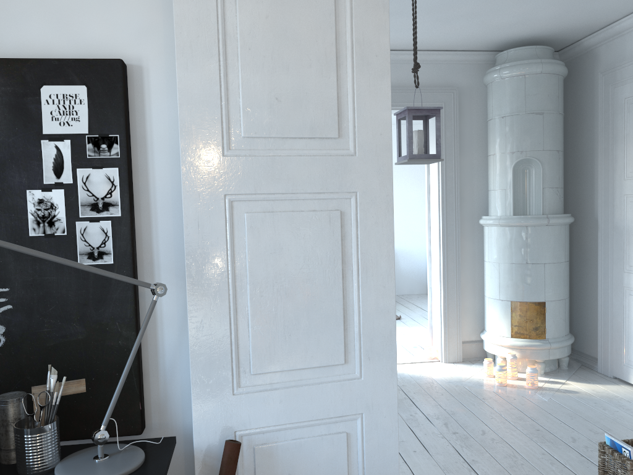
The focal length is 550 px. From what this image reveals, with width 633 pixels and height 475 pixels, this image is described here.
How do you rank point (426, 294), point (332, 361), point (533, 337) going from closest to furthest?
point (332, 361), point (533, 337), point (426, 294)

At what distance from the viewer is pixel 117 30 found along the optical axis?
1.70m

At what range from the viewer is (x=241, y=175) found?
1.63 m

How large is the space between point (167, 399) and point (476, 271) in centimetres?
387

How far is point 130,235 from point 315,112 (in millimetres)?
684

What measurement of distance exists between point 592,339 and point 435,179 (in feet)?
6.44

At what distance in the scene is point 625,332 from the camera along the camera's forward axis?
170 inches

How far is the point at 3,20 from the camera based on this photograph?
1659 millimetres

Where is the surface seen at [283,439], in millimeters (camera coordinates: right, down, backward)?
(-104, 602, -1721)

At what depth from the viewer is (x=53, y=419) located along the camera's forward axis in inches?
58.7

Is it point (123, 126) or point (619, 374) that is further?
point (619, 374)

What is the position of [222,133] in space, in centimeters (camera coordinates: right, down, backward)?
(-28, -33, -161)

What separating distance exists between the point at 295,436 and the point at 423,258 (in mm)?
7668

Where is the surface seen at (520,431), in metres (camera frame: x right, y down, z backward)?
(1.29, 1.17, -3.48)

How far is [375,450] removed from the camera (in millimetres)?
1805

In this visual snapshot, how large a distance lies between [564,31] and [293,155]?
372 cm

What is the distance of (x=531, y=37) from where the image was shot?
4.54 m

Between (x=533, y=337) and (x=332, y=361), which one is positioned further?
(x=533, y=337)

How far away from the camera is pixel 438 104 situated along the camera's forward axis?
16.1 feet

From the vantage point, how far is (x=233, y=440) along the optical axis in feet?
5.37

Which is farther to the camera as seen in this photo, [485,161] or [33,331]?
[485,161]

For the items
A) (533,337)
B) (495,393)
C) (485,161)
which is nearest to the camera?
(495,393)

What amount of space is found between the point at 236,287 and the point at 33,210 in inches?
25.7
